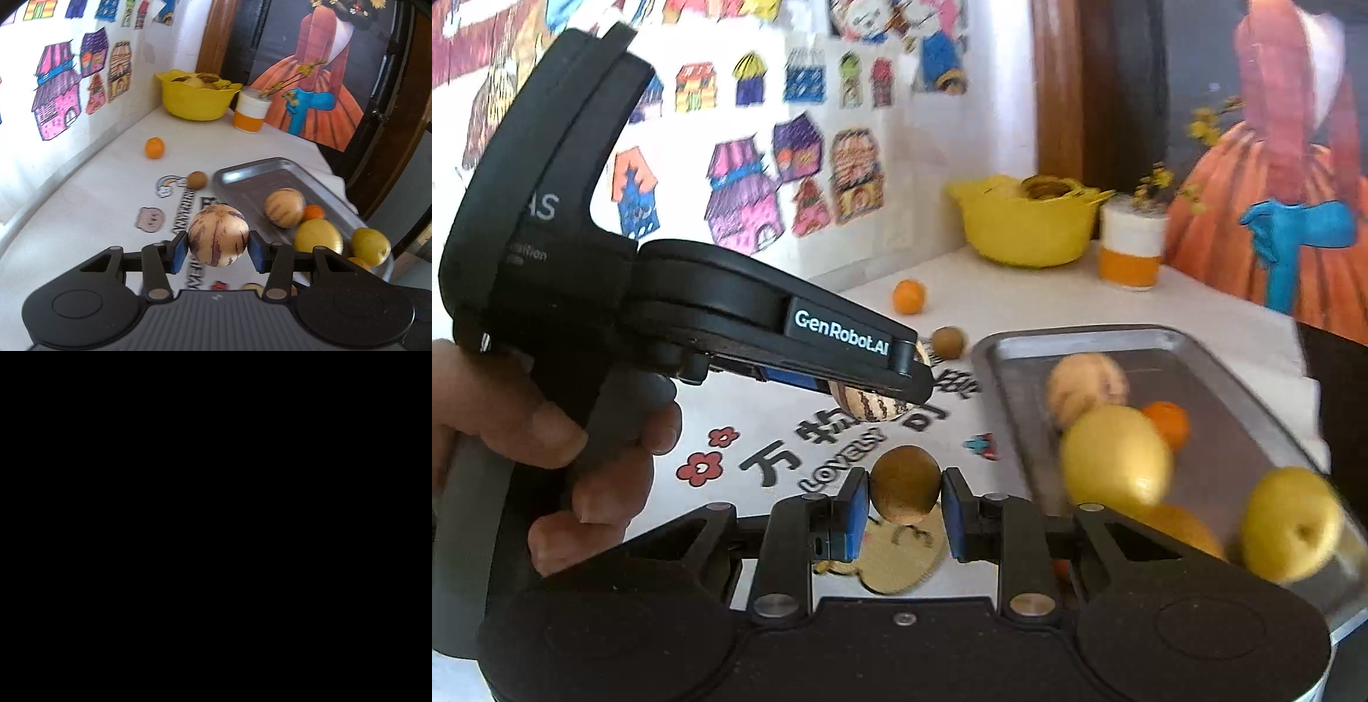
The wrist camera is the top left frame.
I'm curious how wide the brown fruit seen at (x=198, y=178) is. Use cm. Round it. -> I'd say 3 cm.
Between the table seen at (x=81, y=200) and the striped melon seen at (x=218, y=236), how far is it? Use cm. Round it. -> Somewhere around 18 cm.
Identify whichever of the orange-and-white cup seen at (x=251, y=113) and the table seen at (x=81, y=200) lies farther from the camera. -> The orange-and-white cup is further.
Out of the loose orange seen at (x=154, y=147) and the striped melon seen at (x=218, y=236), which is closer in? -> The striped melon sits closer.
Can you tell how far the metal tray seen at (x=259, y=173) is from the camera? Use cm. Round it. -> That's 35 cm.
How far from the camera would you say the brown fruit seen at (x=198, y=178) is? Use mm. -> The brown fruit seen at (x=198, y=178) sits about 270 mm away.
